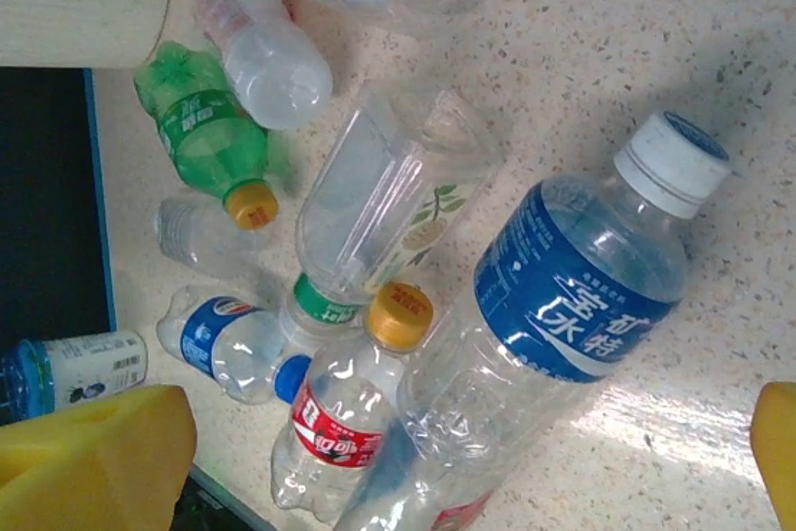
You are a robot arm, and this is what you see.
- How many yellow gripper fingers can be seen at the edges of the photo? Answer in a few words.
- Two gripper fingers.
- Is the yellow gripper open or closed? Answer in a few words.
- It is open.
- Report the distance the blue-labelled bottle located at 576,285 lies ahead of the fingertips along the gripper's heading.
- approximately 0.075 metres
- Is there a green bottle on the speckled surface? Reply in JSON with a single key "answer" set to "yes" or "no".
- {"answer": "yes"}
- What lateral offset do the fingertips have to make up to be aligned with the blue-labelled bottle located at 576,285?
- right 0.033 metres
